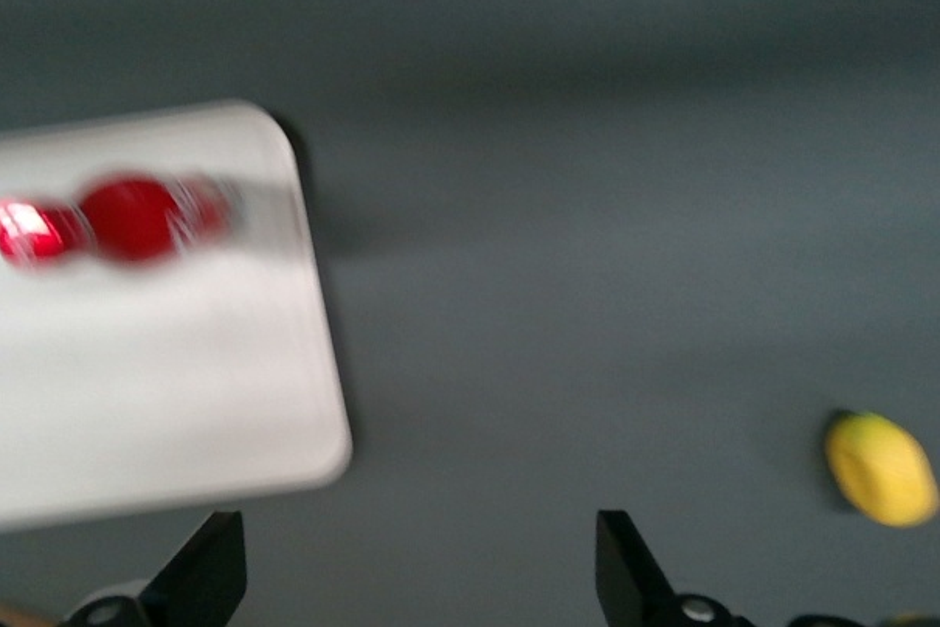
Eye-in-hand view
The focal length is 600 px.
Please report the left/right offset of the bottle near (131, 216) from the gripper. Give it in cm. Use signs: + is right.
-14.3
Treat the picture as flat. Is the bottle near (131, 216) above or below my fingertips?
above
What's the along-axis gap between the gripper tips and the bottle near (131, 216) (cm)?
13.9
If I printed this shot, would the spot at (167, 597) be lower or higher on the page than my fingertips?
lower
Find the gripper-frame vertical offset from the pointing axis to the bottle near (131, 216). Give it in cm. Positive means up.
8.4
